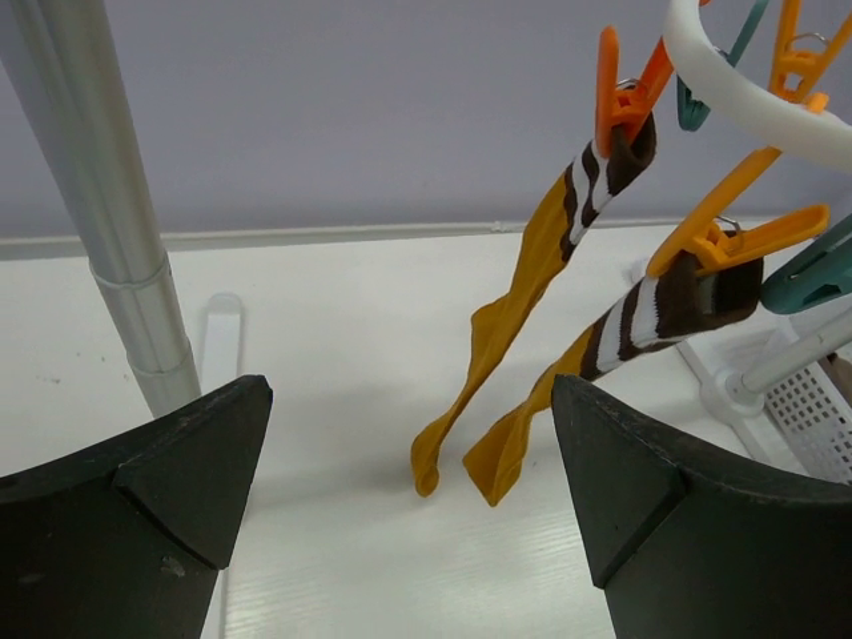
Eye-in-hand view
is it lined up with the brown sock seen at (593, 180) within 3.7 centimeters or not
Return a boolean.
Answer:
false
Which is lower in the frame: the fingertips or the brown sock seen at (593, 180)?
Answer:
the fingertips
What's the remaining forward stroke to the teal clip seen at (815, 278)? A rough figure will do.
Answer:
about 4 centimeters
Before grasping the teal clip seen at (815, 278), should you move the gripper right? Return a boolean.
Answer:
true
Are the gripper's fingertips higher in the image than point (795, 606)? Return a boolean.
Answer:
true
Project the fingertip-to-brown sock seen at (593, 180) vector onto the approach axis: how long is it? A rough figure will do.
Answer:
about 11 centimeters
